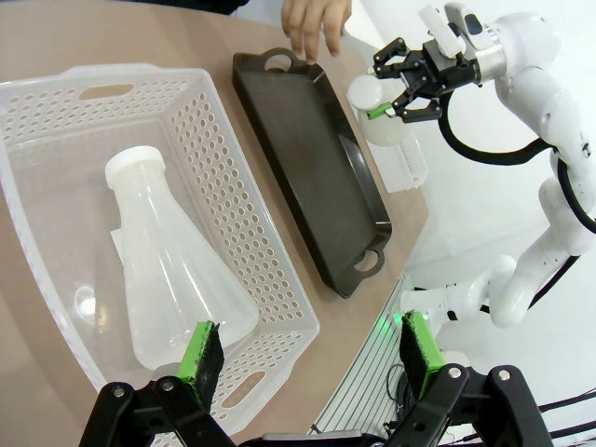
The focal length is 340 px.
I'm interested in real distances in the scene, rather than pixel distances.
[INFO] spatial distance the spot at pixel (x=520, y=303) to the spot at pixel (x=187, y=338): 86cm
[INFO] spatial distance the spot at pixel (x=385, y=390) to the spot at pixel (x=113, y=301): 82cm
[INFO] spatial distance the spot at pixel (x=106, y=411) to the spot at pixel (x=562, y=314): 206cm
